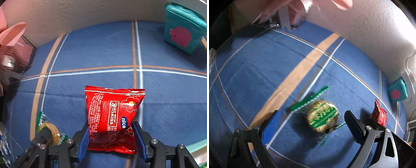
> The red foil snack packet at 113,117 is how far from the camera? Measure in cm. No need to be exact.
9
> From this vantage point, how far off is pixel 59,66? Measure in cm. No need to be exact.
21
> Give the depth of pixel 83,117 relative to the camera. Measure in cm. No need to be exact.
14
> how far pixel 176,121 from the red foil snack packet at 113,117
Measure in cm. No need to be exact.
10
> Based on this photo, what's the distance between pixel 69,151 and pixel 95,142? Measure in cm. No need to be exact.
5
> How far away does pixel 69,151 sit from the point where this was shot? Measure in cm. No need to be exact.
6
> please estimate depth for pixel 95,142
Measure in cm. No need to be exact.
10
